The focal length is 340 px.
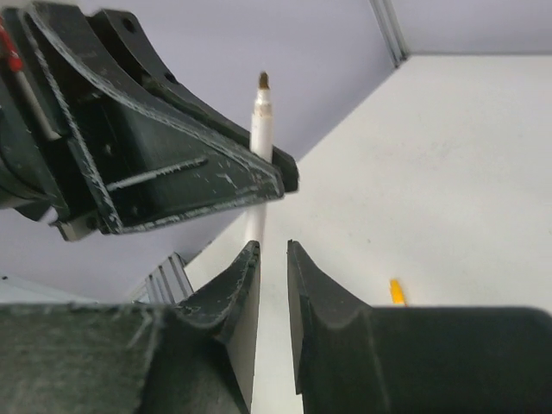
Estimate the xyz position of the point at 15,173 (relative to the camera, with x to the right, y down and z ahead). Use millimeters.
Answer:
(-136, -19, 173)

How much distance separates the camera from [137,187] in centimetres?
15.9

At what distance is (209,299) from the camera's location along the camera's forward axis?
8.3 cm

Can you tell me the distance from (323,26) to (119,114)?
699mm

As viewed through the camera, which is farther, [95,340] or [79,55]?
[79,55]

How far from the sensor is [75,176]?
15.3cm

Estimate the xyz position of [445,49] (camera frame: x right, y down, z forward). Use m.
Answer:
(0.355, -0.338, 0.702)

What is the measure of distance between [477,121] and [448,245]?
239 millimetres

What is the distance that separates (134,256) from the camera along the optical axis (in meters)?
0.73

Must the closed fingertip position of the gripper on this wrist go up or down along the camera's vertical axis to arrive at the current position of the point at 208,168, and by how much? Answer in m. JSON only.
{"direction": "up", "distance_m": 0.035}

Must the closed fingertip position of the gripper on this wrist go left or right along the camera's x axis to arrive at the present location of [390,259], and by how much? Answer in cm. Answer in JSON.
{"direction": "right", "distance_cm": 15.3}

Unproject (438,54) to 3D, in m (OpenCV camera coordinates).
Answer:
(0.347, -0.333, 0.716)

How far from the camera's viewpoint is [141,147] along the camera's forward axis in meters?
0.15

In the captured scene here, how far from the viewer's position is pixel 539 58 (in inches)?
21.36

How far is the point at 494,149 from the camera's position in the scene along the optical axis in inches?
18.65

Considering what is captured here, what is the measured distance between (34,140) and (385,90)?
714 mm

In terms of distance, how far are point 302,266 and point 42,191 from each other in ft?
0.52

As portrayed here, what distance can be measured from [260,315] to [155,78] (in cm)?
41.9

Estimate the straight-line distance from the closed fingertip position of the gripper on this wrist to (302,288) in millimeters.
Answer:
59

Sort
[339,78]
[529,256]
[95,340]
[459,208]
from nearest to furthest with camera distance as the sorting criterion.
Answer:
1. [95,340]
2. [529,256]
3. [459,208]
4. [339,78]

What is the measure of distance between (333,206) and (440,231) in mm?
186

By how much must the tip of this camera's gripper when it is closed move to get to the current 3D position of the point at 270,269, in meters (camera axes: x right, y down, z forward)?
(-0.010, 0.082, 0.410)

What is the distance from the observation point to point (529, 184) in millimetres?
413

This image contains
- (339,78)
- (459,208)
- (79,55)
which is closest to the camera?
(79,55)

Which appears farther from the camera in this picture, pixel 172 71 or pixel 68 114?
pixel 172 71

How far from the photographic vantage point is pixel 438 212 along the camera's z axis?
456mm
